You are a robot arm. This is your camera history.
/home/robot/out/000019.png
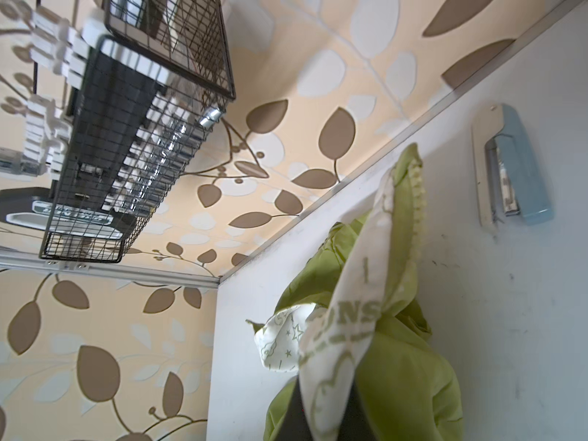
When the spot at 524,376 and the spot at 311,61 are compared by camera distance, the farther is the spot at 311,61.
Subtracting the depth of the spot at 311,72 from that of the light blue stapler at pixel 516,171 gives -0.117 m.
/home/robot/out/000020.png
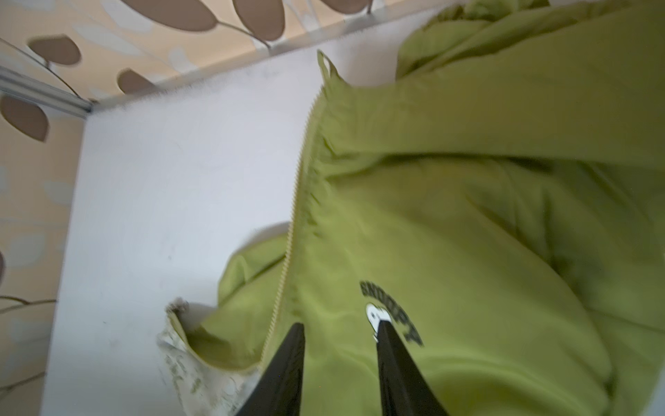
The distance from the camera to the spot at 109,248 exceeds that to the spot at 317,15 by 0.106 m.
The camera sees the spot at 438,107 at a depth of 0.154 m.
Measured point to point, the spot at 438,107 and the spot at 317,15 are 0.258 m apart.
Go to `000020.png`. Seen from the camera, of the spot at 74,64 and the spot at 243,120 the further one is the spot at 74,64.
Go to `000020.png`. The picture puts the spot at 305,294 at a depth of 0.214 m.
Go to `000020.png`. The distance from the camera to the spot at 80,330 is 0.420 m.
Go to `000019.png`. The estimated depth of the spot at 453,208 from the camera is 0.331 m.
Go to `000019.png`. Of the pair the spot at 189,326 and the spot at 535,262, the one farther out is the spot at 189,326.
